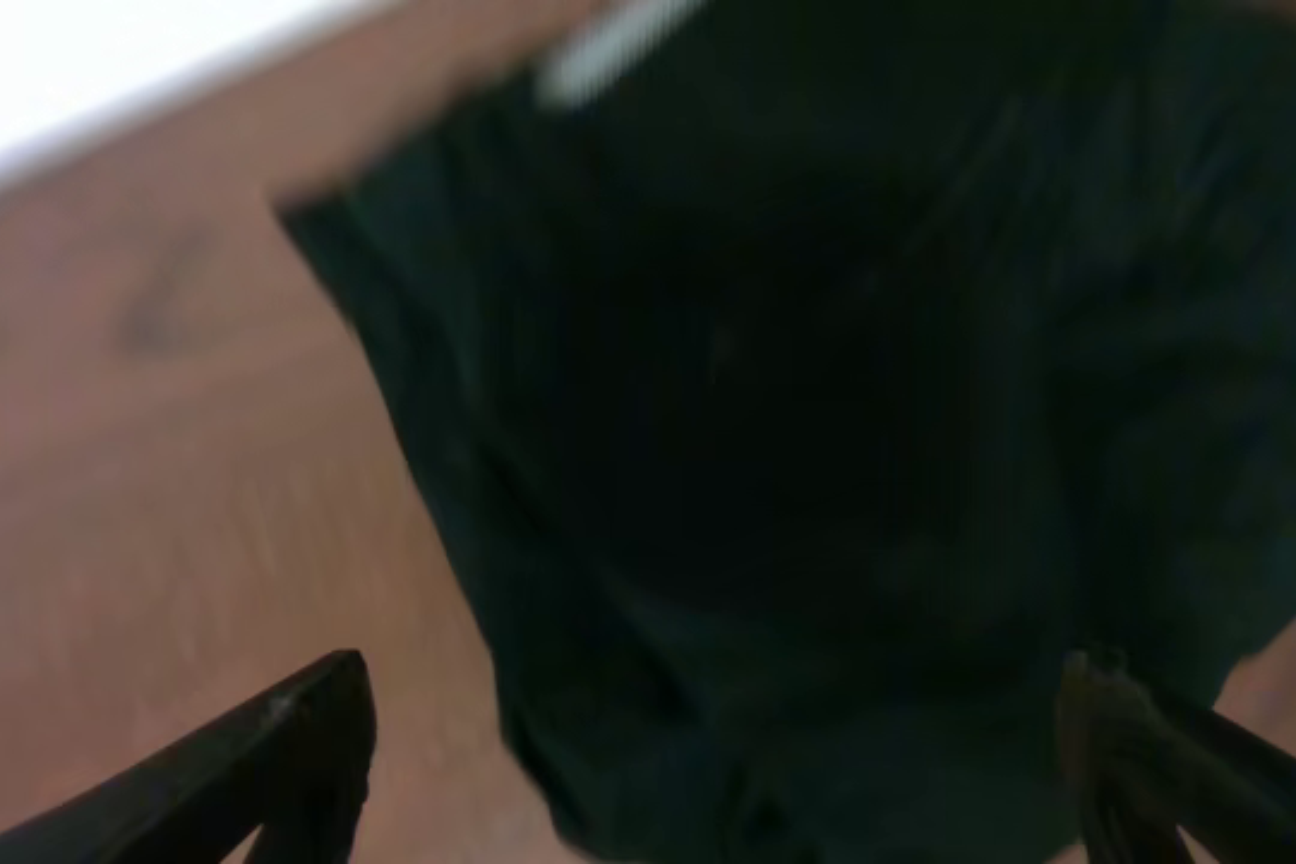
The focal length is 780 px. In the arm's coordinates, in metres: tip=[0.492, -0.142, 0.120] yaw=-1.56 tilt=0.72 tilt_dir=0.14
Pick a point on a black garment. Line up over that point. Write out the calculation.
Black garment: at (925, 339)
Going straight down, the gripper lands at: (761, 684)
Error right in the picture ≈ 0.051 m
Error up in the picture ≈ 0.098 m
Picture right, in the arm's axes = (cos(yaw), sin(yaw)) = (cos(-1.56), sin(-1.56)) = (0.011, -1.000)
Picture up, in the arm's axes = (-sin(yaw), cos(yaw)) = (1.000, 0.011)
Move = error right × picture right + error up × picture up = 0.051 × (0.011, -1.000) + 0.098 × (1.000, 0.011) = (0.099, -0.050) m
New position = tip + move = (0.492, -0.142) + (0.099, -0.050) = (0.591, -0.192) m
Length of the move = √(0.099² + (-0.050)²) = 0.111 m
Lined up before the move (within 0.02 m)? 0.111 ≥ 0.02, so no
